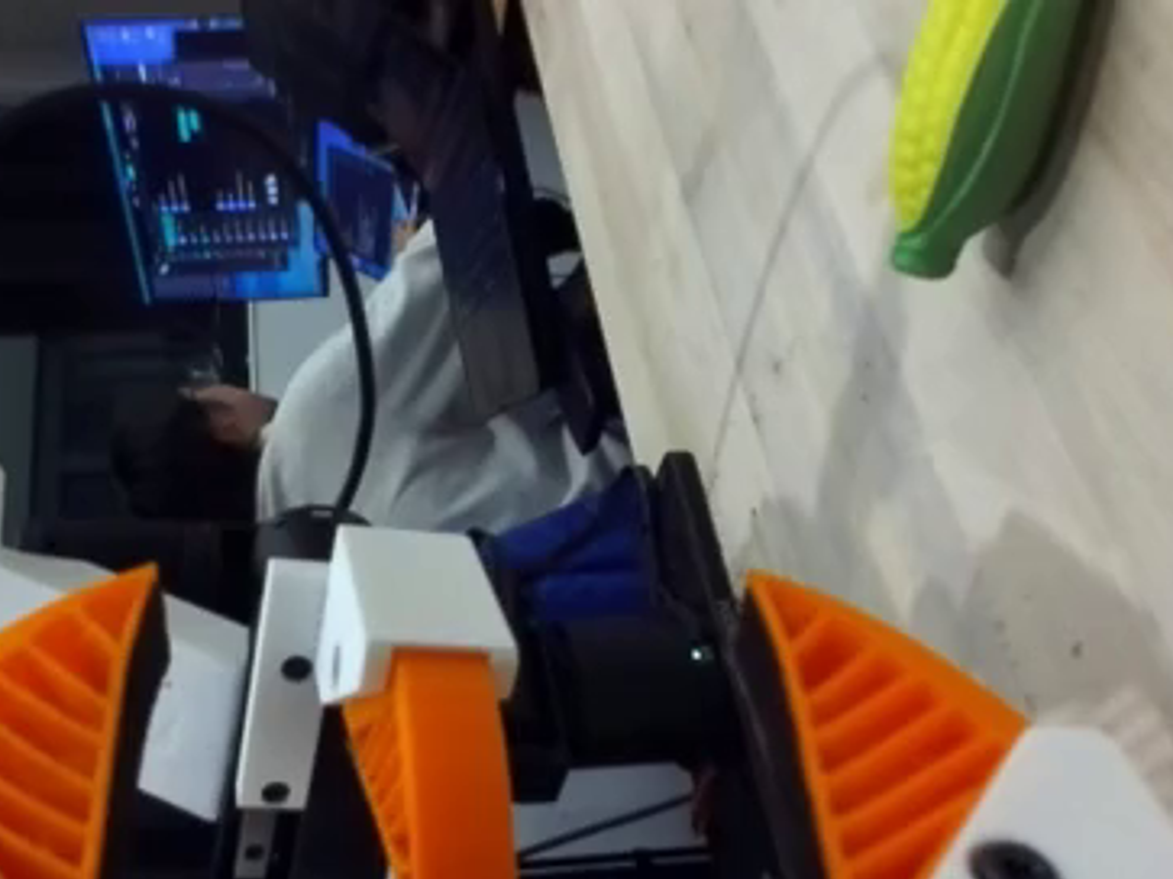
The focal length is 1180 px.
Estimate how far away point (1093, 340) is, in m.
0.26
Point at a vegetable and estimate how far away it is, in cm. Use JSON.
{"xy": [983, 114], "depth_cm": 25.7}
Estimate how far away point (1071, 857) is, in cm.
10.2
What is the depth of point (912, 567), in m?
0.34
